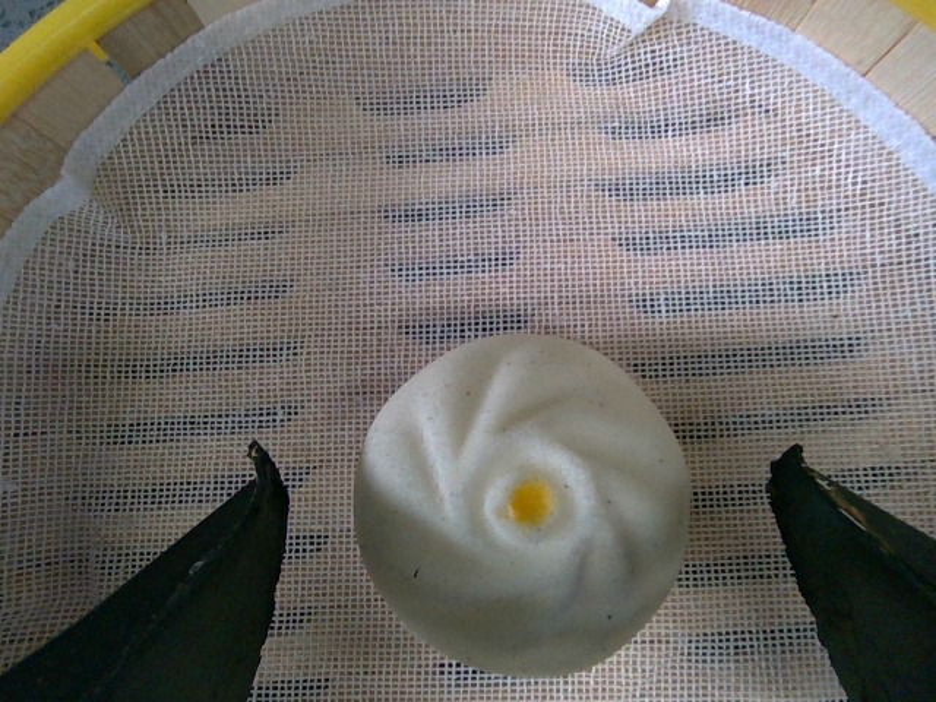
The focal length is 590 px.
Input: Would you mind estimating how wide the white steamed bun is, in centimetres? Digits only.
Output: 5.1
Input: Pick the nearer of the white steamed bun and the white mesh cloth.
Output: white steamed bun
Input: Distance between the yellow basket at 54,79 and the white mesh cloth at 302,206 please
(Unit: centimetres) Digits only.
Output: 4.7
